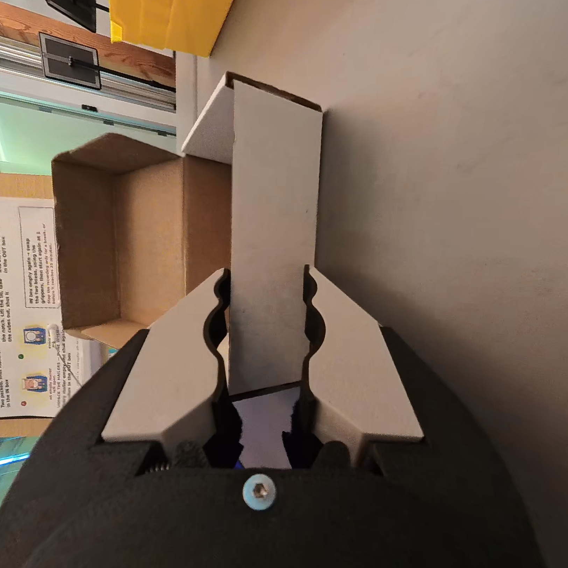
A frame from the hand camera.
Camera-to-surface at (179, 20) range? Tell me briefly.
Roughly 284 millimeters.
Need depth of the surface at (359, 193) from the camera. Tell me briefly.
Maybe 134 millimeters.
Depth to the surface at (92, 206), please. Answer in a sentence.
It's 259 millimeters away.
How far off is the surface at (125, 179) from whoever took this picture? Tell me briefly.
Roughly 262 millimeters from the viewpoint.
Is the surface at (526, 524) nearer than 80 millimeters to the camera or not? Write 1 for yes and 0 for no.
1
